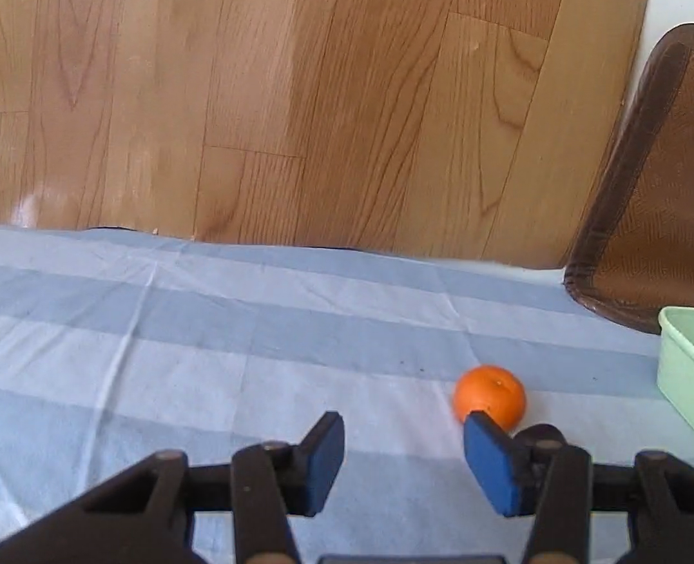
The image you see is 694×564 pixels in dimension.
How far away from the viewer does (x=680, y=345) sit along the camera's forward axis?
0.872 feet

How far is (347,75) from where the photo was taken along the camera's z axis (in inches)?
14.24

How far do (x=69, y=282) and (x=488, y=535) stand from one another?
302 millimetres

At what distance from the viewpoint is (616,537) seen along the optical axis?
179mm

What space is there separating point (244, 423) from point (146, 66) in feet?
0.98

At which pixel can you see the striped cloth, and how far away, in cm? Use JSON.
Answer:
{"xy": [110, 332], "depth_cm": 26.0}

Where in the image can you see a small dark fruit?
(543, 435)

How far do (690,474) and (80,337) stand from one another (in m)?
0.29

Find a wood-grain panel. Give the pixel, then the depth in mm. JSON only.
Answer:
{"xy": [271, 48], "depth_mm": 347}

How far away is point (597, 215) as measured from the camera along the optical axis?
1.388ft

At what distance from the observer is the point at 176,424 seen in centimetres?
21.0

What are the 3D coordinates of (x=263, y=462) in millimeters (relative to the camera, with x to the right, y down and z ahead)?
(-18, 37, 94)

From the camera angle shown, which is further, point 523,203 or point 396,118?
point 523,203

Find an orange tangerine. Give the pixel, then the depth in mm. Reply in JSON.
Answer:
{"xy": [490, 395], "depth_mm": 229}

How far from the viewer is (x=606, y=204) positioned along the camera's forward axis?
0.41 meters

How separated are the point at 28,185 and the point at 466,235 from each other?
0.42 meters

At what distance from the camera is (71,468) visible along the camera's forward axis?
17.4cm

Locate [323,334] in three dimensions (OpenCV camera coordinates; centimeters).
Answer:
(-1.5, 3.3, 30.0)

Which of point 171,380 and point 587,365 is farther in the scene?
point 587,365

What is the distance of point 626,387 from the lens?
0.30 meters

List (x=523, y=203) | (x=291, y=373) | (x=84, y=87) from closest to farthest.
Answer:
(x=291, y=373) → (x=84, y=87) → (x=523, y=203)
